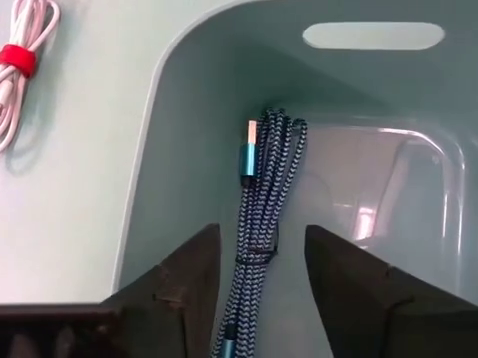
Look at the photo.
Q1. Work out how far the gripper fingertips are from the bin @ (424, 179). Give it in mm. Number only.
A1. 105

